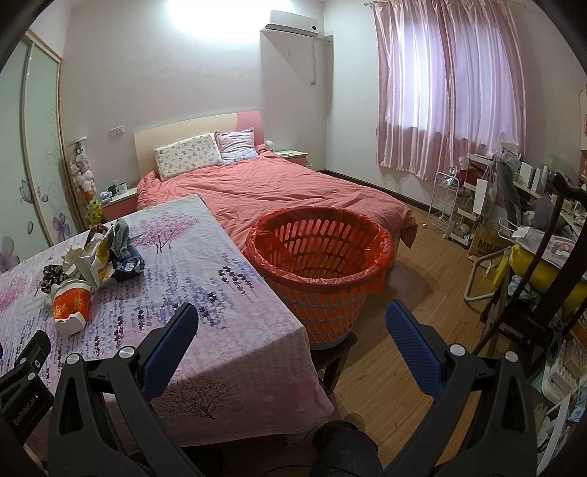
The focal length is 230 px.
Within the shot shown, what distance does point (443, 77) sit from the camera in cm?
137.8

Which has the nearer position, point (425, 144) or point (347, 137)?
point (425, 144)

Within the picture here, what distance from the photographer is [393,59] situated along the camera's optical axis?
1.723 meters

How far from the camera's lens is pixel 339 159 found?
10.140 feet

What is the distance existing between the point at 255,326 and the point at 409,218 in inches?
47.35

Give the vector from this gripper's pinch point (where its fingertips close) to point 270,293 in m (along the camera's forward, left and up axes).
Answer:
(0.153, 0.031, -0.032)

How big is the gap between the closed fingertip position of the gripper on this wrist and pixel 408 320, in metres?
0.066

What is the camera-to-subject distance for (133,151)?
5.781ft

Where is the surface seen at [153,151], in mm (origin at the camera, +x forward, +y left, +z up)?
(1823, 1408, 882)

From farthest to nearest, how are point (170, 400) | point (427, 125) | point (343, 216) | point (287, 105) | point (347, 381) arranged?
point (287, 105)
point (427, 125)
point (347, 381)
point (343, 216)
point (170, 400)

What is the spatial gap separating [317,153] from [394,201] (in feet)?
7.320

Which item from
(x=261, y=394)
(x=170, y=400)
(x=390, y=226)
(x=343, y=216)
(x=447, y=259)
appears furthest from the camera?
(x=447, y=259)

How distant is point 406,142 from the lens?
2.110 metres

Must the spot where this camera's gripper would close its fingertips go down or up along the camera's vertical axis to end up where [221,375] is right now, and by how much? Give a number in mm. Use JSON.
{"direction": "down", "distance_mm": 103}

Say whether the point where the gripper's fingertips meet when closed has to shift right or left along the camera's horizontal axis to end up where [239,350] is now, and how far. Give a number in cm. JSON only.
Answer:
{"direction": "left", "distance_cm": 5.7}

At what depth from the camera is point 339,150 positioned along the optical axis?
9.906 feet

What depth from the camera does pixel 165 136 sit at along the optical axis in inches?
72.67

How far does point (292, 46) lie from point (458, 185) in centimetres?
261.9

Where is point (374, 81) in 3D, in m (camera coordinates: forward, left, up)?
(2.127, -0.987, 1.933)

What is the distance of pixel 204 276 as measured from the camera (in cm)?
31.0

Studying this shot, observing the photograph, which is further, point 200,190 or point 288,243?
point 200,190

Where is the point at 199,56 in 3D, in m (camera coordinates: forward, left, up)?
(1.678, 1.028, 1.990)

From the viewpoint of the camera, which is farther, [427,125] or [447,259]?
[427,125]

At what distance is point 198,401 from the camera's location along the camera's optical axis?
0.607 ft

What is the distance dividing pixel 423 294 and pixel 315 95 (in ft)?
9.384

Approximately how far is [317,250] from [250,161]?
1823mm

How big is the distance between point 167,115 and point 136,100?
409mm
